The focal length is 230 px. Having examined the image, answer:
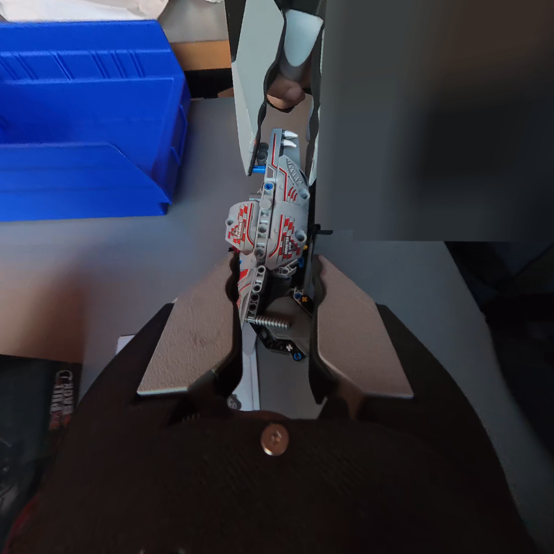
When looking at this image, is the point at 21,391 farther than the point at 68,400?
No

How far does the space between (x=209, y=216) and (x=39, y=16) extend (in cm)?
37.6

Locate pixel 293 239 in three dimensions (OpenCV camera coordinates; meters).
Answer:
(0.011, -0.024, 0.145)

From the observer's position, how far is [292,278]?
16.9 cm

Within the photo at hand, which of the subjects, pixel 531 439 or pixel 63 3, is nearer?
pixel 531 439

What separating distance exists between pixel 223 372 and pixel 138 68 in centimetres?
40.9

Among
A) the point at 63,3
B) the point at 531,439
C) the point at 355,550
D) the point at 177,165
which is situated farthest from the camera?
the point at 63,3

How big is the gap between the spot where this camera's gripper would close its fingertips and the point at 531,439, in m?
0.25

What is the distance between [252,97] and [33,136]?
1.284 ft

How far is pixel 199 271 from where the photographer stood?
0.810ft

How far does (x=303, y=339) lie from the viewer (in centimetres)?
15.9

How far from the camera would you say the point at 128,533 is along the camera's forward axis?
0.04 metres

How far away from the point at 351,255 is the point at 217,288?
18.9 cm

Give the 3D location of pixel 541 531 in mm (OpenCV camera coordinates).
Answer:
(183, 176, 161)

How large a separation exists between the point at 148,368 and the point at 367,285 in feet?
0.71

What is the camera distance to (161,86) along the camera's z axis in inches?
12.47

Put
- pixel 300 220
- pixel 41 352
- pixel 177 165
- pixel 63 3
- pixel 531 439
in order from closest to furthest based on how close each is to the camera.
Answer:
pixel 300 220 < pixel 531 439 < pixel 41 352 < pixel 177 165 < pixel 63 3

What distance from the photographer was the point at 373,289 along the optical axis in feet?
0.78

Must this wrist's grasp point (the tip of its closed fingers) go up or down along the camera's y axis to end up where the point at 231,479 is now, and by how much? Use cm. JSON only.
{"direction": "down", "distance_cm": 5.3}

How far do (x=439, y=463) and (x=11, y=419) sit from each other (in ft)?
0.74

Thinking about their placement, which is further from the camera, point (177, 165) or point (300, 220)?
point (177, 165)

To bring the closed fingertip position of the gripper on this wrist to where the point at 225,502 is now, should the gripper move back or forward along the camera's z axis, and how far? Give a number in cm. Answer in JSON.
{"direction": "back", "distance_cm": 11.1}

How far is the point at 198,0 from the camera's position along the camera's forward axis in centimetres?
36.4

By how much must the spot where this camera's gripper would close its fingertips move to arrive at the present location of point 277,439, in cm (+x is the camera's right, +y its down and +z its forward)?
(0.0, 5.2, -10.0)

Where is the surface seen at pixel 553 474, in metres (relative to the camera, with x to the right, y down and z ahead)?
(0.207, 0.148, 0.174)

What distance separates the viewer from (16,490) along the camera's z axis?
14.0 cm

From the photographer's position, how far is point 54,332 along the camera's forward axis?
0.22 meters
